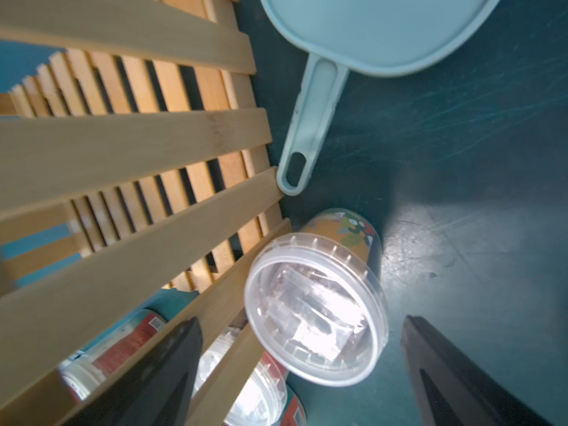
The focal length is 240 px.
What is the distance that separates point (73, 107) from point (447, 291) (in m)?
0.325

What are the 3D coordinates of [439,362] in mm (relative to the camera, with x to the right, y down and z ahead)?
(46, 41, 70)

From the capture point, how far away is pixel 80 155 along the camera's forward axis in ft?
0.238

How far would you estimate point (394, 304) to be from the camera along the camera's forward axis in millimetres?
160

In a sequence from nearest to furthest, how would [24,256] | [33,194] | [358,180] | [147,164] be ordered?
[33,194] → [147,164] → [358,180] → [24,256]

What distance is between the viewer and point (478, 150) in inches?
4.36

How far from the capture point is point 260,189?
5.84 inches

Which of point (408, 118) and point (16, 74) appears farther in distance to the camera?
point (16, 74)

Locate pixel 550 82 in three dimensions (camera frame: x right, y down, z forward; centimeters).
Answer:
(11.3, -5.2, 9.1)

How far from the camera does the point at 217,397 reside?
11.5 cm

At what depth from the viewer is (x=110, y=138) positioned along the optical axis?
0.079 meters

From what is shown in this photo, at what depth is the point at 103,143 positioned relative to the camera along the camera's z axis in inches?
3.04

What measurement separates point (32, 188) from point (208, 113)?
0.069 m

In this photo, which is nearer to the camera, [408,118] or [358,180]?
[408,118]

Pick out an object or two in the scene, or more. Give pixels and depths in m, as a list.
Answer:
- pale blue dustpan (374, 33): 0.110 m

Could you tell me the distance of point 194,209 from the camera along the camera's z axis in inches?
4.15

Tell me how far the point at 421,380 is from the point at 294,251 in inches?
2.44

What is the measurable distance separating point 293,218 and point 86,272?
0.120 meters
